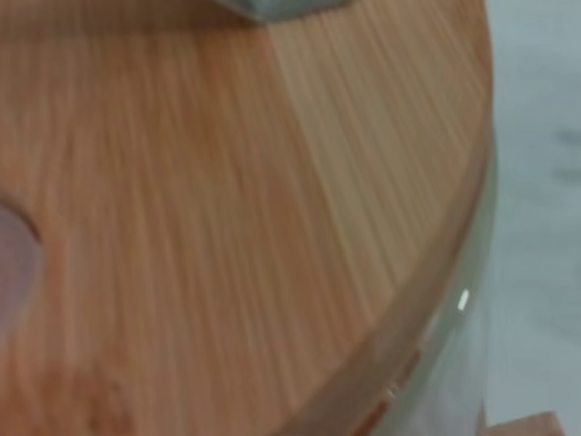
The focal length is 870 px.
From the lens, pixel (314,362) is about 7.8 cm away.
Pixel (183,107) sits 10.1 cm from the camera.
Measured from the camera, pixel (377,419) is 8.9 cm away.
The picture puts pixel (395,385) at a depth of 9.0 cm.
Pixel (377,419) and pixel (395,385) sit about 0.4 cm from each other.
